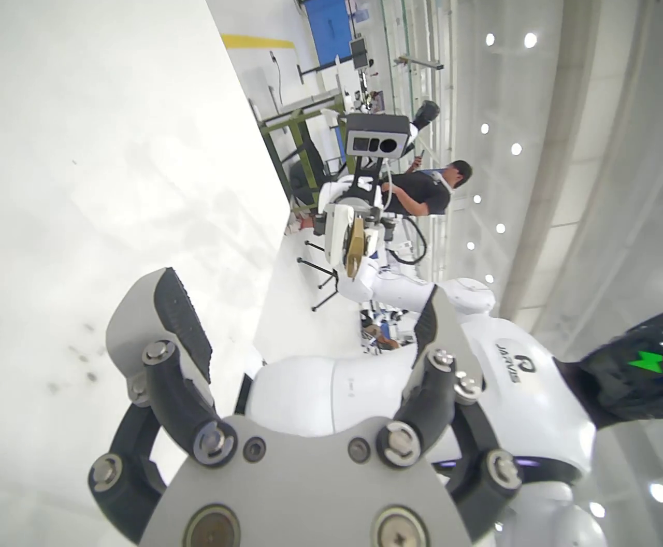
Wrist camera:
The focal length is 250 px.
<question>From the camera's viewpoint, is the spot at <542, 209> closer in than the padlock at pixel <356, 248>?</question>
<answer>Nope</answer>
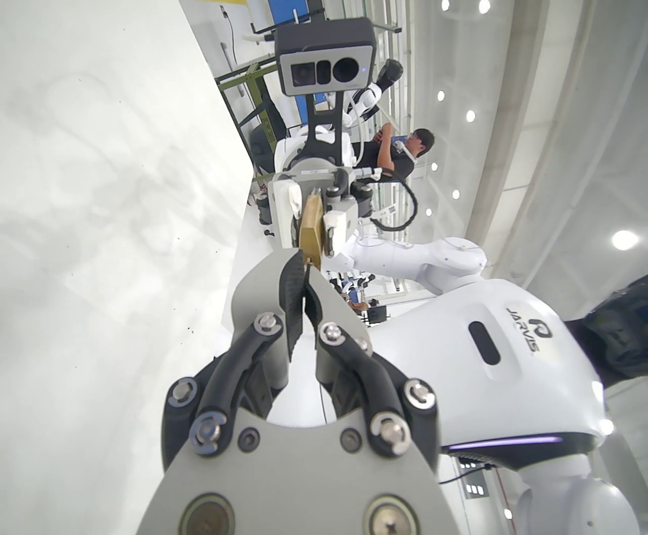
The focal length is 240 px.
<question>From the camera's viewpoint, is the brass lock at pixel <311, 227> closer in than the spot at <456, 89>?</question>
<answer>Yep</answer>
